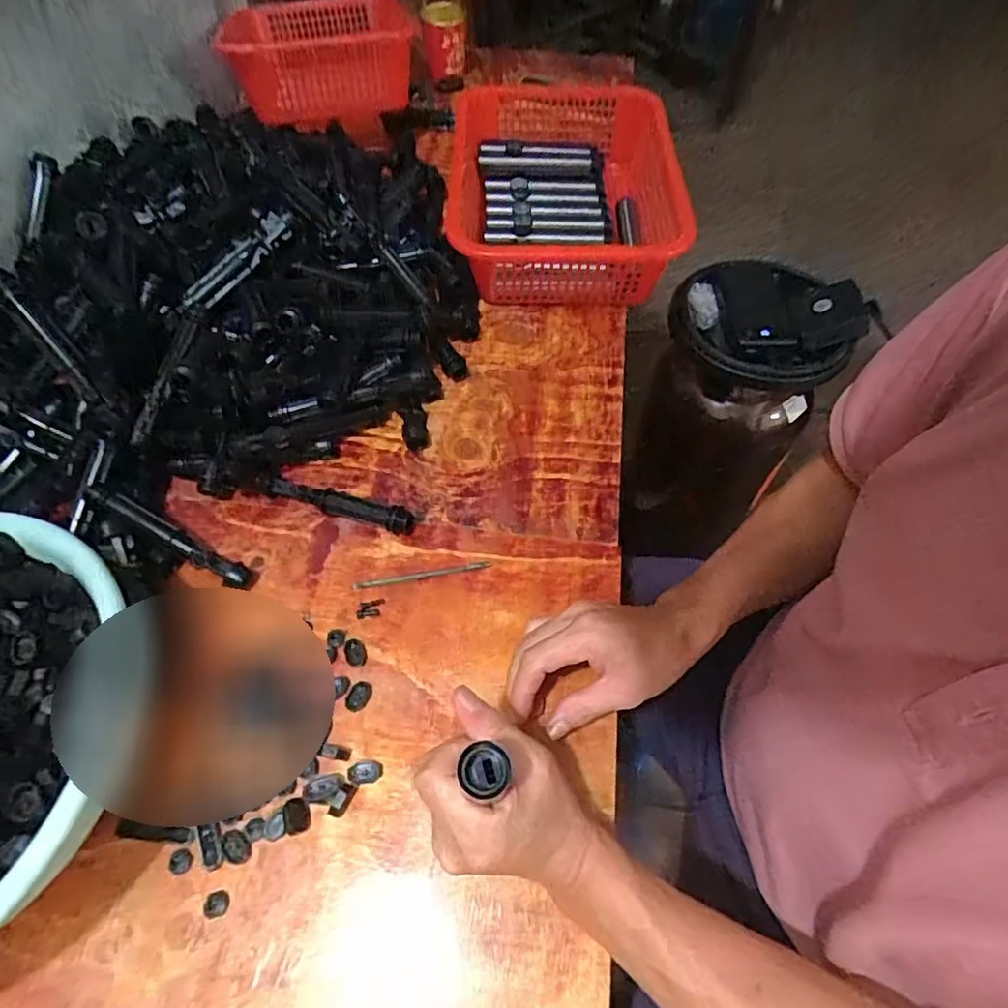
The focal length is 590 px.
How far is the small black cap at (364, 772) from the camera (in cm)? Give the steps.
Edge pixels: (347, 773), (383, 773)
True span ≈ 2.5 cm
Span in the image = 383 - 347 = 36 px
Depth = focal length × true span / span in the image = 590 × 2.5 / 36 = 41.0 cm
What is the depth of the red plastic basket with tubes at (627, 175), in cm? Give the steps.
Edge pixels: (443, 211), (694, 211)
True span ≈ 29.8 cm
Span in the image = 694 - 443 = 251 px
Depth = focal length × true span / span in the image = 590 × 29.8 / 251 = 70.0 cm
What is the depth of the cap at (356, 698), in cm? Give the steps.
Edge pixels: (367, 681), (348, 710)
True span ≈ 2.6 cm
Span in the image = √((367 - 348)² + (710 - 681)²) = 35 px
Depth = focal length × true span / span in the image = 590 × 2.6 / 35 = 43.8 cm
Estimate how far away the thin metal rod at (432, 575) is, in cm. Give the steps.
Edge pixels: (355, 587), (491, 563)
True span ≈ 11.5 cm
Span in the image = √((491 - 355)² + (587 - 563)²) = 138 px
Depth = focal length × true span / span in the image = 590 × 11.5 / 138 = 49.2 cm
